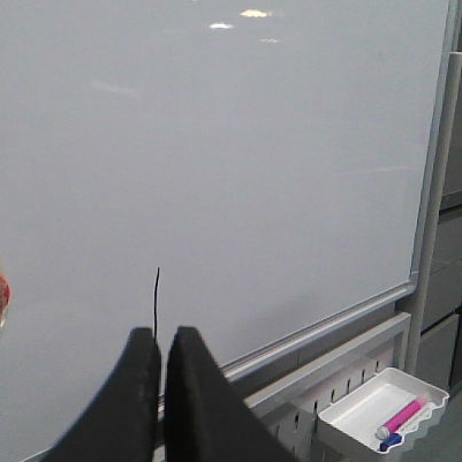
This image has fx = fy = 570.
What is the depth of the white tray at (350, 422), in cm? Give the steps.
Actual size ≈ 9.3 cm
Opposite edges: (357, 390), (413, 446)
Apparent size = √((413 - 357)² + (446 - 390)²) = 79 px
Depth = focal length · actual size / apparent size = 570 · 9.3 / 79 = 67.1 cm
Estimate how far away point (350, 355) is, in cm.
69.5
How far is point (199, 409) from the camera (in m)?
0.081
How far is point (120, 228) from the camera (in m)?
0.390
